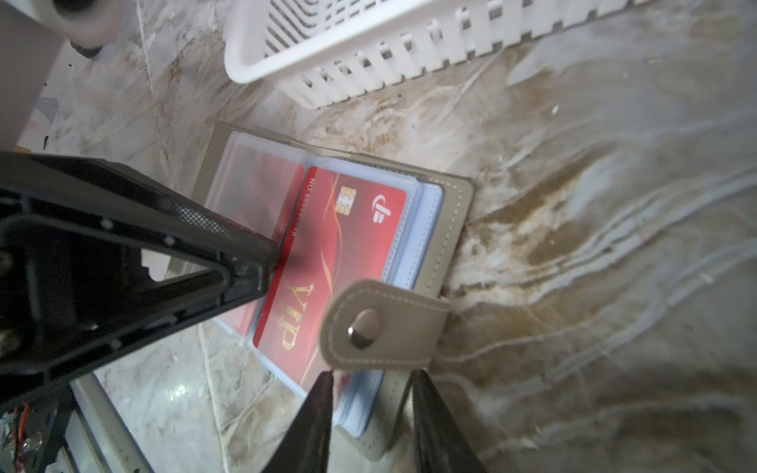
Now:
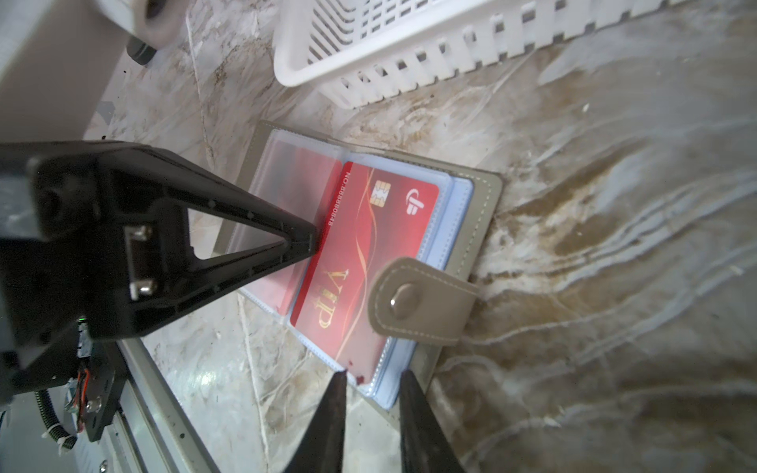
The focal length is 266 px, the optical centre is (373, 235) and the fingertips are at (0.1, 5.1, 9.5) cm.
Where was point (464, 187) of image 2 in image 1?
[433, 194]
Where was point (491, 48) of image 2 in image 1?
[459, 46]
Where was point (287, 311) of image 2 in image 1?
[248, 331]
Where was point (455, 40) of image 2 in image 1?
[421, 37]
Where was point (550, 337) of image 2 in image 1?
[525, 352]
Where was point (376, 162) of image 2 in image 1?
[341, 167]
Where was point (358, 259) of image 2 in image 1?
[323, 273]
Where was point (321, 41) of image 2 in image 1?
[281, 35]
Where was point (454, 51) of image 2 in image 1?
[420, 48]
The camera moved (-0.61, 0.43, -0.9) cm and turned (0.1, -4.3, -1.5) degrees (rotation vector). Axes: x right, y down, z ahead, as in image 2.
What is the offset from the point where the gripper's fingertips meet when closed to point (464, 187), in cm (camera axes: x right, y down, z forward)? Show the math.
Match in image 1: (433, 194)
Lens distortion: small
Corrected for the turn = (433, 194) rotated by (-0.1, 4.3, 1.5) degrees = (455, 196)
Shift in x = 455 − 464 = -9 px, too small to triangulate
Depth ≈ 11.0 cm
Right of the camera ≈ 3.8 cm
Down from the camera ≈ -1.8 cm
From the fingertips = (right, down, depth) − fingertips = (3.8, -1.8, 11.0) − (0.1, 5.1, 9.5) = (3.7, -6.9, 1.5) cm
If I closed now, would that point be between the fingertips? no
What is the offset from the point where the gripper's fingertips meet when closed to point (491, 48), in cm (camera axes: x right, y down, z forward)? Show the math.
Match in image 1: (459, 46)
Lens distortion: small
Corrected for the turn = (459, 46) rotated by (-0.1, 4.3, 1.5) degrees = (487, 44)
Shift in x = 487 − 491 = -4 px, too small to triangulate
Depth ≈ 10.8 cm
Right of the camera ≈ 4.8 cm
Down from the camera ≈ -7.1 cm
From the fingertips = (right, down, depth) − fingertips = (4.8, -7.1, 10.8) − (0.1, 5.1, 9.5) = (4.7, -12.2, 1.3) cm
If I closed now, would that point be between the fingertips? no
